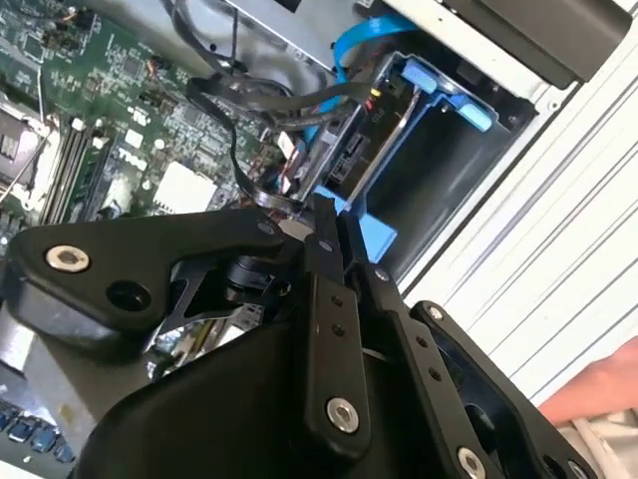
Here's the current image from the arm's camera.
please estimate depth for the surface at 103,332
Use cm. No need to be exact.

6cm.

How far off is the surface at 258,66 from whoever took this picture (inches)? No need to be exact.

13in.

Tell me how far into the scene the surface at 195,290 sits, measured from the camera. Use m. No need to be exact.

0.10m.

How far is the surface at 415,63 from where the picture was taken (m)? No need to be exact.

0.18m.

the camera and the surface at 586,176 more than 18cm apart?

Yes.

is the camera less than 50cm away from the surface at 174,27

Yes.

